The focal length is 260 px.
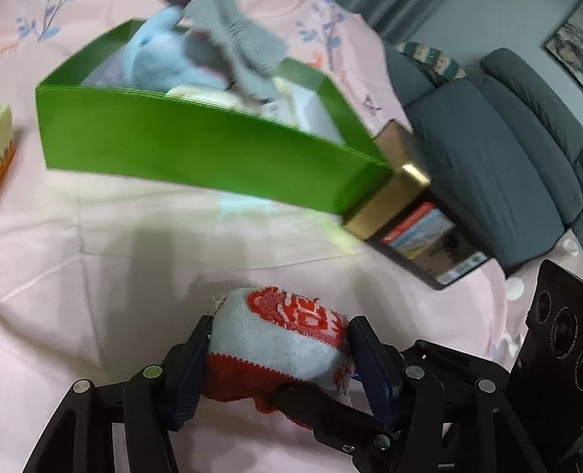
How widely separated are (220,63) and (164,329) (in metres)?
0.17

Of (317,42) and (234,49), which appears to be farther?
(317,42)

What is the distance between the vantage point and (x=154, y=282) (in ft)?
0.43

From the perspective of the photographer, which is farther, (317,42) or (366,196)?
(317,42)

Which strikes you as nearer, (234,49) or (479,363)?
(479,363)

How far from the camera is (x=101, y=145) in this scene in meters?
0.13

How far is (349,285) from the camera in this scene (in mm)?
203

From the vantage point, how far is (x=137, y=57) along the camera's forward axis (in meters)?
0.13

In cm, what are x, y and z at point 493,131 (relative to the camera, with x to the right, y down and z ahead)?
(67.1, -36.1, 62.6)

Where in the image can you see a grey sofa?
(521, 154)

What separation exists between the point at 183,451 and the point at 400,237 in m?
0.23

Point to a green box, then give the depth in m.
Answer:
(185, 154), 0.155 m

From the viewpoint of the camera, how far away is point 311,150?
0.17 metres

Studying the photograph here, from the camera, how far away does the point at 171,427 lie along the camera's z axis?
0.188ft

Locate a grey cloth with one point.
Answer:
[228,18]

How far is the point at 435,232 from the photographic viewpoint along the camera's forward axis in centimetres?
20.6

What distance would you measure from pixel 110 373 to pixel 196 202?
0.12 m

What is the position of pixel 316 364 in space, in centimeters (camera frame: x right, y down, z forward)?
(1.0, 4.9, 9.2)

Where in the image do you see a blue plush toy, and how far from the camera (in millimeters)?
(160, 60), 130 millimeters

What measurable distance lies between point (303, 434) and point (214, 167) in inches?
6.95

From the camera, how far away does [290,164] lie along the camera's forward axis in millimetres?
181
